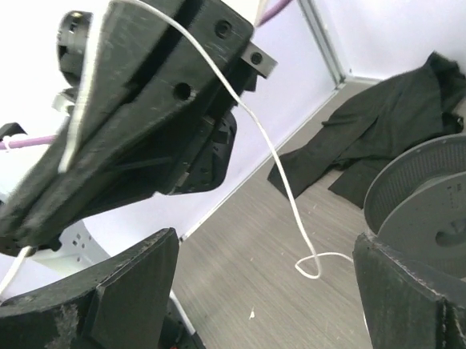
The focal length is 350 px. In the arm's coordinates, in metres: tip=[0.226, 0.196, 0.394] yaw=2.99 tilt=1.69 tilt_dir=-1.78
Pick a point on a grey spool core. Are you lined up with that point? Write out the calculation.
Grey spool core: pixel (455, 154)
Spot straight below the gripper: below the picture
Error right in the picture ≈ 0.137 m
Error up in the picture ≈ 0.234 m
Picture right, in the arm's axes = (cos(yaw), sin(yaw)) = (cos(2.99), sin(2.99)) = (-0.989, 0.151)
Picture up, in the arm's axes = (-sin(yaw), cos(yaw)) = (-0.151, -0.989)
Move = error right × picture right + error up × picture up = 0.137 × (-0.989, 0.151) + 0.234 × (-0.151, -0.989) = (-0.171, -0.211) m
Target = tip + move = (0.226, 0.196) + (-0.171, -0.211) = (0.055, -0.015) m
Distance to move = √((-0.171)² + (-0.211)²) = 0.272 m
Lined up (within 0.02 m)? 0.272 ≥ 0.02, so no
